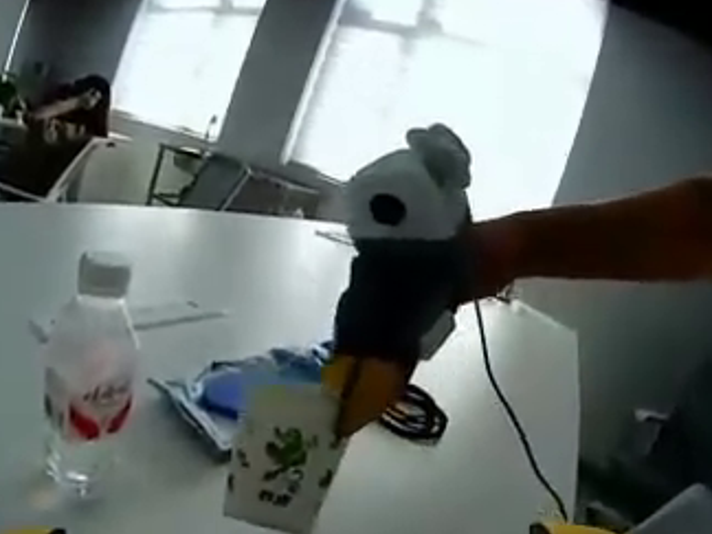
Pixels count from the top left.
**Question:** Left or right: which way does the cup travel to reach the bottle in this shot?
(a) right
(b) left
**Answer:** (b) left

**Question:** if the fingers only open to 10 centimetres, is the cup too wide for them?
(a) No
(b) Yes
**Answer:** (a) No

